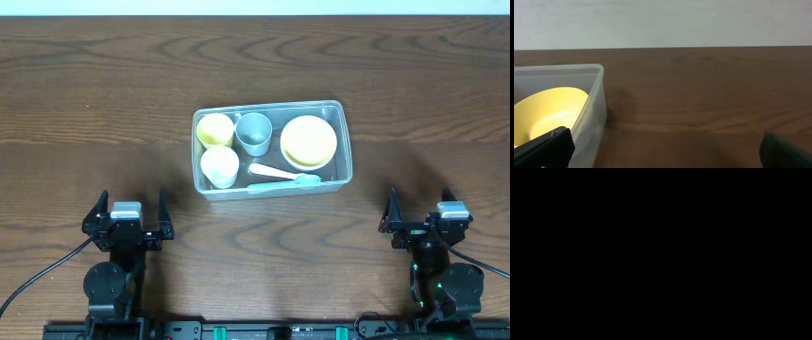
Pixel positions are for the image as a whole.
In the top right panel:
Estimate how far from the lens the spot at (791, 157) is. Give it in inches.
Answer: 2.9 inches
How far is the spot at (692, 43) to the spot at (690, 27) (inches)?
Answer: 2.0 inches
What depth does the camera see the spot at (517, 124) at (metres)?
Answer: 0.286 metres
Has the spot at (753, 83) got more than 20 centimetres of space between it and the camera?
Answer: Yes
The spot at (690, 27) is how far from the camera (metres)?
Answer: 0.565 metres
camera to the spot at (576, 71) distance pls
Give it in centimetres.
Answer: 31.9 centimetres
